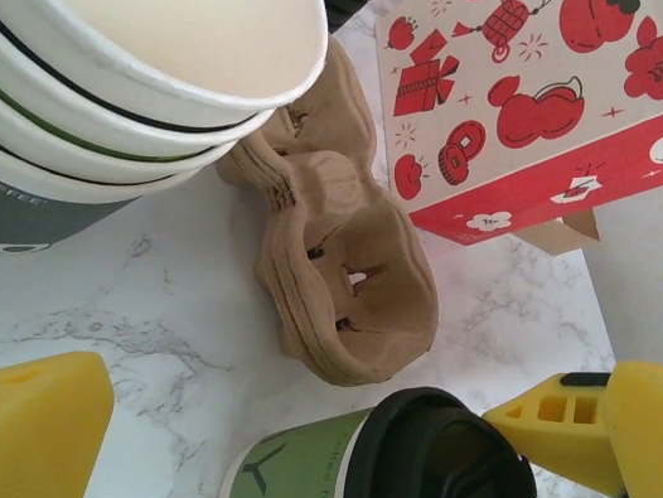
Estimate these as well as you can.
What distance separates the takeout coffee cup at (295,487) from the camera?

19.9cm.

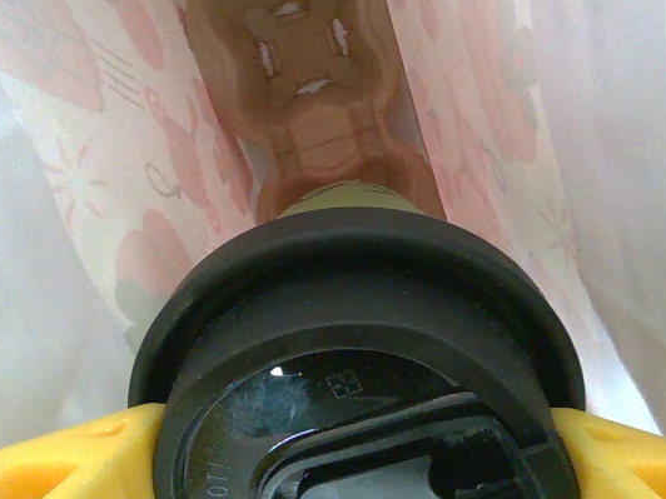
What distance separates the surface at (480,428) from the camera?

7.3cm.

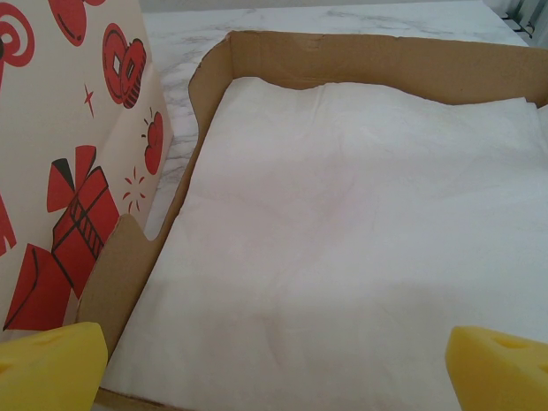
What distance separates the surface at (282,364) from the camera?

12.4cm.

